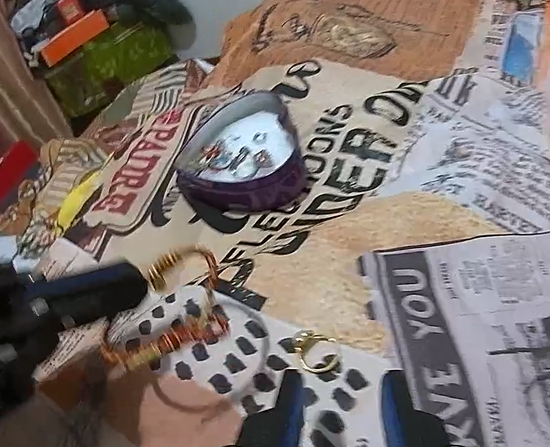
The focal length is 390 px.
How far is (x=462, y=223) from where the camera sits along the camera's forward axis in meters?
0.203

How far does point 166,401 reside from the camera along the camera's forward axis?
0.157 m

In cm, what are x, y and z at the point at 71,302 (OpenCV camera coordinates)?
(-7.9, 2.6, 13.3)

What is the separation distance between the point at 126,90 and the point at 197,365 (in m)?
1.191

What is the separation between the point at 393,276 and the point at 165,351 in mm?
117

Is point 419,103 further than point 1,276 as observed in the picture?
Yes

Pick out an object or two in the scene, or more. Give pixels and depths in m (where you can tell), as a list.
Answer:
- blanket (538, 249): 0.192 m
- red box (4, 177)
- orange box (76, 36): 1.262 m

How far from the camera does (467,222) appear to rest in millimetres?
203

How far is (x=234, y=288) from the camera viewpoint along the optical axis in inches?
7.75

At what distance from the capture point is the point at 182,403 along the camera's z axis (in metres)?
0.155

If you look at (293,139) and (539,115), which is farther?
(539,115)

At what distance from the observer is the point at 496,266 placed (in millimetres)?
186

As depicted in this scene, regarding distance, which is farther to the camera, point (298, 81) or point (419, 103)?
point (298, 81)

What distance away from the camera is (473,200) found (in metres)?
0.211

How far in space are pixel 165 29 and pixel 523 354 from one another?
6.239ft

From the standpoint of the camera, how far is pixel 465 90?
0.330m

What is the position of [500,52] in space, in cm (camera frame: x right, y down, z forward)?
(32.5, -27.9, 48.3)

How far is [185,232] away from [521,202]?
9.29 inches
